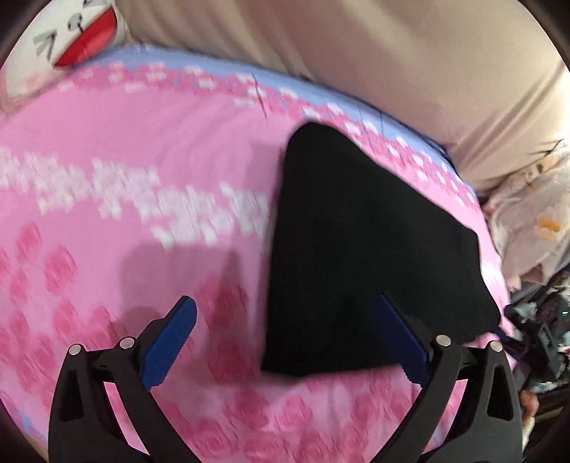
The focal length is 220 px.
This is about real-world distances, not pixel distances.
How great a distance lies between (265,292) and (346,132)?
321 mm

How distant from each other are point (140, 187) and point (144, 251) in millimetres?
62

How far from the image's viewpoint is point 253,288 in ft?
0.510

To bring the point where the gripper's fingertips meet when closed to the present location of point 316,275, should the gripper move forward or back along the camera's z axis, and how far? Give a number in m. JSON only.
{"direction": "forward", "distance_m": 0.029}

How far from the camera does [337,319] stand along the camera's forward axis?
0.148 meters

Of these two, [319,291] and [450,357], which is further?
[319,291]

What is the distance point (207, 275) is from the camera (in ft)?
0.483

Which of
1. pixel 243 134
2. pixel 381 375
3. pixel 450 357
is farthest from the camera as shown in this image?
pixel 243 134

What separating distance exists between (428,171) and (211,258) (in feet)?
1.651

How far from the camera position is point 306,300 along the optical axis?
5.88 inches

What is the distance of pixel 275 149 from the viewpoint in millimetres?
251

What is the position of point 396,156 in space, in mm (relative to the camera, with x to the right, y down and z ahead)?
(227, -150, 385)

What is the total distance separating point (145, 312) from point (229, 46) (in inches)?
19.29

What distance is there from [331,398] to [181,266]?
0.492ft

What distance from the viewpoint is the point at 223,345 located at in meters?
0.126

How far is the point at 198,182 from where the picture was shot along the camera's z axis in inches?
7.32

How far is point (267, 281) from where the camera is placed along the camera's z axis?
162mm

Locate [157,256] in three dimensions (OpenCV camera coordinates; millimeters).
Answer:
(-91, 19, 139)

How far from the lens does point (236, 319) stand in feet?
0.456

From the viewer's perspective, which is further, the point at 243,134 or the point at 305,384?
the point at 243,134

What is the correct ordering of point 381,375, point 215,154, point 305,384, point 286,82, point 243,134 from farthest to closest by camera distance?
point 286,82, point 243,134, point 215,154, point 381,375, point 305,384

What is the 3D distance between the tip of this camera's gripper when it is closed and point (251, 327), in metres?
0.040

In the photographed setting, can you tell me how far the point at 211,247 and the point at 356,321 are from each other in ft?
0.407

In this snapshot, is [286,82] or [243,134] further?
[286,82]

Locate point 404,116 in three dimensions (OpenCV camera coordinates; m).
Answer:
(0.298, -0.283, 0.431)

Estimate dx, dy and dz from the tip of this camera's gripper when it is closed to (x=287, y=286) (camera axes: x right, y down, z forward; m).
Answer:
(0.003, 0.005, 0.022)

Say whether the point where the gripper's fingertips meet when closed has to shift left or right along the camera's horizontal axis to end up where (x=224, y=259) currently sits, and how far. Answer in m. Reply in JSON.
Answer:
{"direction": "left", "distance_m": 0.044}
